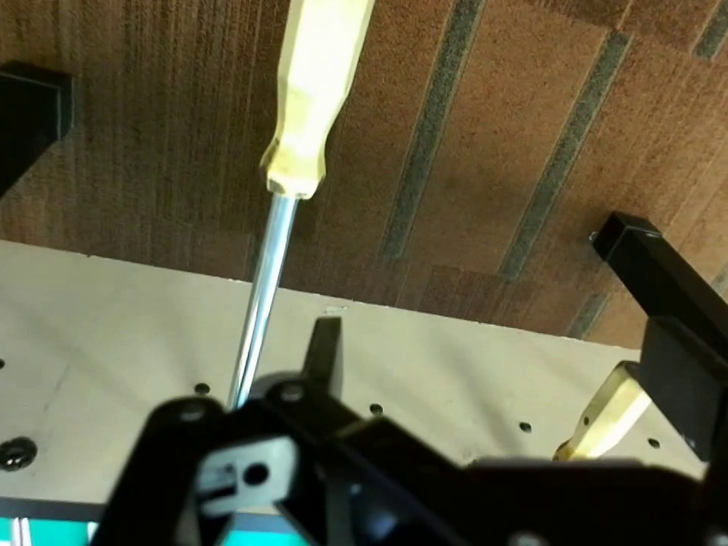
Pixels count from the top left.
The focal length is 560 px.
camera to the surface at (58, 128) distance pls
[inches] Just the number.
42
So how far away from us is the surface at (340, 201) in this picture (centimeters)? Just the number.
129
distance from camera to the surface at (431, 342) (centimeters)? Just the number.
68
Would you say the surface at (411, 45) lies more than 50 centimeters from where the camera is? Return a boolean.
true
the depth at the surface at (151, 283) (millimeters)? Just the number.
624
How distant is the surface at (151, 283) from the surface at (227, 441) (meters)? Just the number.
0.56
